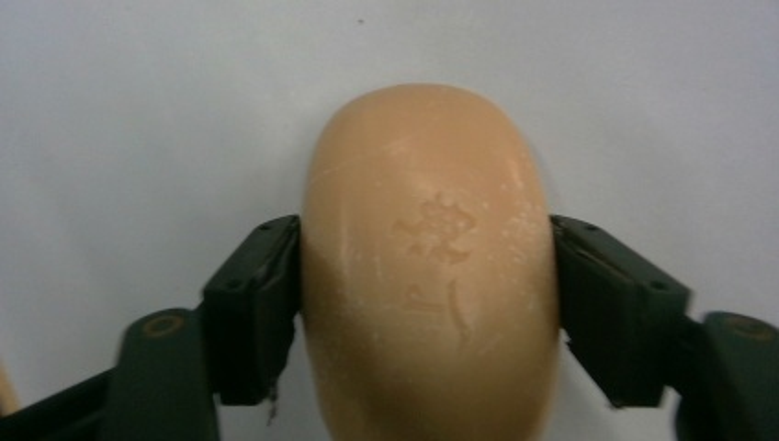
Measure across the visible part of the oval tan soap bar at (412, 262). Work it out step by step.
True size ≈ 4.9 cm
Endpoints: (304, 262), (552, 262)
Size in the image = 552 − 304 = 248 px
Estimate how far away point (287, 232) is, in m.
0.085
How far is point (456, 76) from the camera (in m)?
0.118
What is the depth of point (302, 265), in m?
0.081
